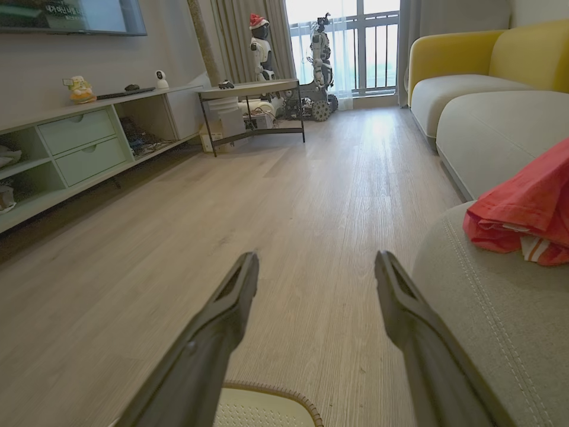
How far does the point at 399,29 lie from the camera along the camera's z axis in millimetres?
3114

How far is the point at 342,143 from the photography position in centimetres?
223.7

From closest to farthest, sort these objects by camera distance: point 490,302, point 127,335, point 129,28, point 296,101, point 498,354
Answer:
point 498,354 → point 490,302 → point 127,335 → point 129,28 → point 296,101

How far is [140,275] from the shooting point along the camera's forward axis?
3.537ft

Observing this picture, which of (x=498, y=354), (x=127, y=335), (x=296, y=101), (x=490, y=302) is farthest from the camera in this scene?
(x=296, y=101)

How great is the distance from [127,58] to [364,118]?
2.12 m

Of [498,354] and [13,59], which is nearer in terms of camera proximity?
[498,354]

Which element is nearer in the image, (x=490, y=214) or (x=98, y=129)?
(x=490, y=214)

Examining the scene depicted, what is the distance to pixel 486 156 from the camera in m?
0.83

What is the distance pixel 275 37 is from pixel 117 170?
2493 millimetres

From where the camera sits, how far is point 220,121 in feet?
7.84

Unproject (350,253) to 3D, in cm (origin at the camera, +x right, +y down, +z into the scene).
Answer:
(22.1, 13.4, 97.1)

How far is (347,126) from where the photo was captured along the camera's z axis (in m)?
2.78

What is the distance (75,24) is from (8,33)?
405 millimetres

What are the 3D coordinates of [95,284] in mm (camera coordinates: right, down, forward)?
(-649, 245, 1075)

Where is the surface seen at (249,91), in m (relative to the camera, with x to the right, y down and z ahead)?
(-0.254, -0.896, 2.184)

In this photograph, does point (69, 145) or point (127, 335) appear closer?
point (127, 335)

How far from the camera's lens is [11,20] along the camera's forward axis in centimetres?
156.4

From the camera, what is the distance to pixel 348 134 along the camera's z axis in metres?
2.46

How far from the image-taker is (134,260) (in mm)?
1178

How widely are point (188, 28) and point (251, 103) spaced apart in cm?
91.6

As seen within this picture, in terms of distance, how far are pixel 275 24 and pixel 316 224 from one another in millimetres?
3001

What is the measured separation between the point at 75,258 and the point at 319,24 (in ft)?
9.66
